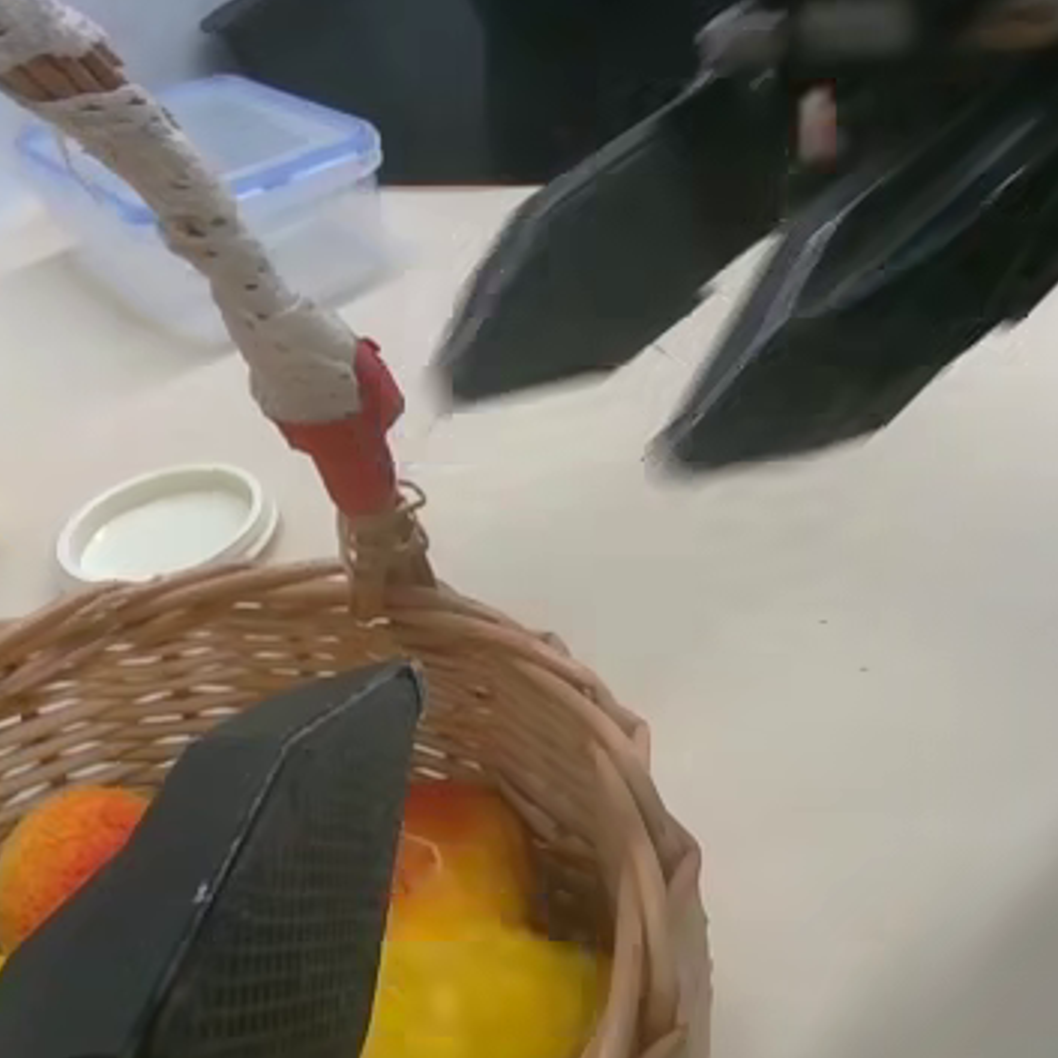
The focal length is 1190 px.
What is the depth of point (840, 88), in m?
0.160
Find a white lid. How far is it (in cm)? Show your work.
Location: (169, 517)
Endpoints: (59, 544), (273, 501)
Size in pixels = √((273 - 59)² + (544 - 501)²) = 218 px
Physical size ≈ 8.8 cm
Distance from the camera = focal length · physical size / size in pixels = 1190 · 8.8 / 218 = 48.0 cm
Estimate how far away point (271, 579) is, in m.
0.283
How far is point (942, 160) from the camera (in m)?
0.140
